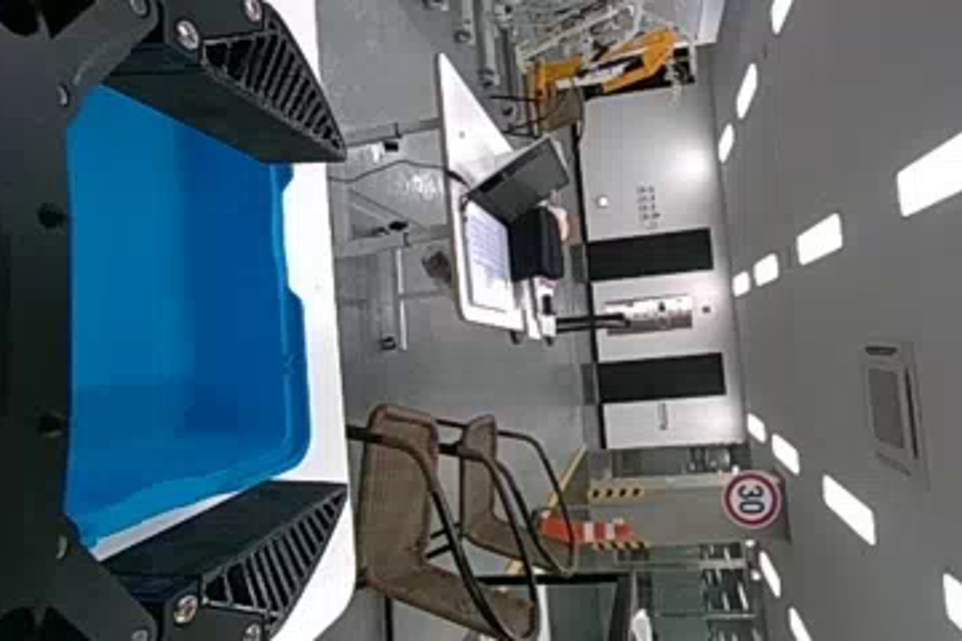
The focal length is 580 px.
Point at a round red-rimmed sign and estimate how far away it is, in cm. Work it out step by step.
Location: (754, 500)
Opposite edges: (725, 499), (781, 499)
Span in the image = 781 - 725 = 56 px
Actual span: about 46.1 cm
Distance = focal length * actual span / span in the image = 580 * 46.1 / 56 = 477.5 cm
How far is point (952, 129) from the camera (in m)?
3.030
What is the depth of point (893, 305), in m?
3.929
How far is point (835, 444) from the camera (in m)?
5.419
